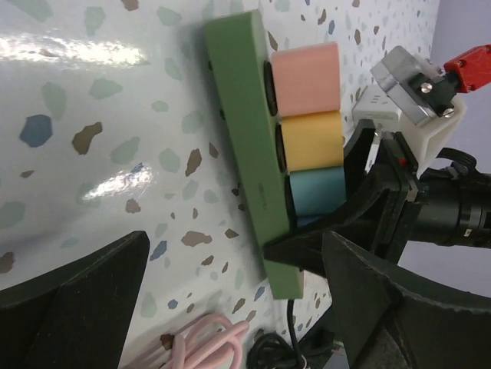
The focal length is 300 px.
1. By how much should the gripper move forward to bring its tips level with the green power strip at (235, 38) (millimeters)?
Roughly 98 millimeters
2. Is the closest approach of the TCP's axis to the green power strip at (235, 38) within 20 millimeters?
No
